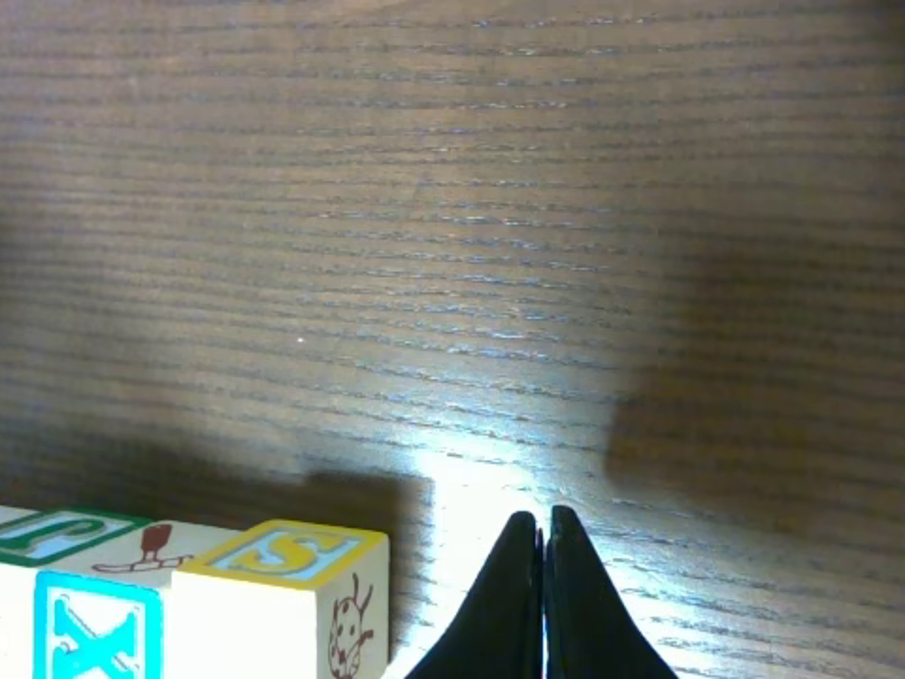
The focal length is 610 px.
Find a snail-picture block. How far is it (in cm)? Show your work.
Position in the image: (279, 596)
Endpoints: (174, 599), (387, 599)
Span in pixels = 387 - 174 = 213 px
Physical span ≈ 3.9 cm
Distance = focal length * physical span / span in pixels = 610 * 3.9 / 213 = 11.2 cm
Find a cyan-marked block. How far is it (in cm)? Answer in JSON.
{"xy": [98, 615], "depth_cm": 11.0}
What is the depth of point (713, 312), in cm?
11.6
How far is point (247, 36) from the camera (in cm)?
13.6
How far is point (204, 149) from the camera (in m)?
0.14
